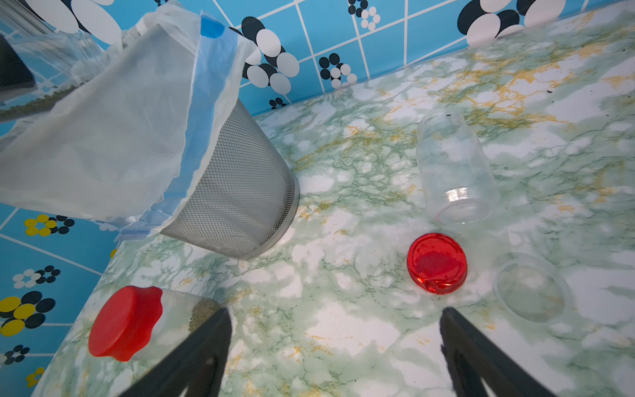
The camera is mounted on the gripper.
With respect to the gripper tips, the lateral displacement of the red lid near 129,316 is 8 inches left.
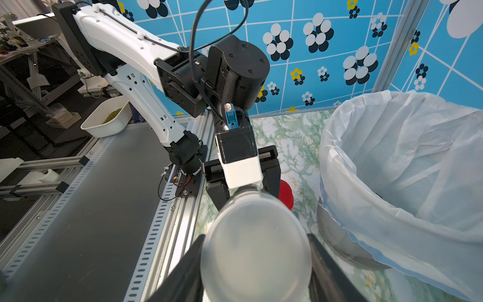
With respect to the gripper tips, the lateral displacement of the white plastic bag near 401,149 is 11 inches right.
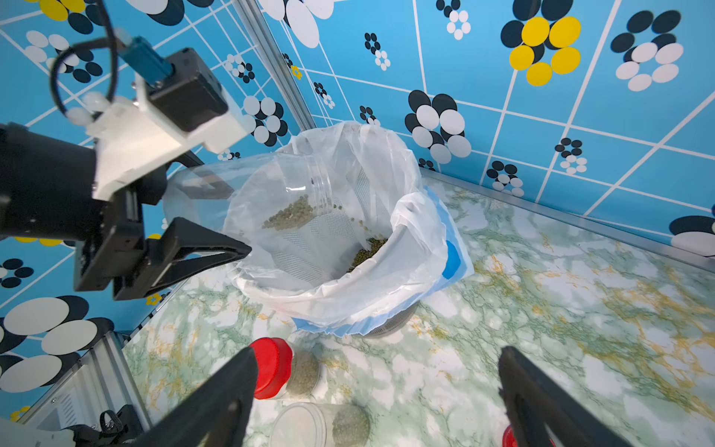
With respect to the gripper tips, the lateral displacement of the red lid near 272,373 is 6 inches left.
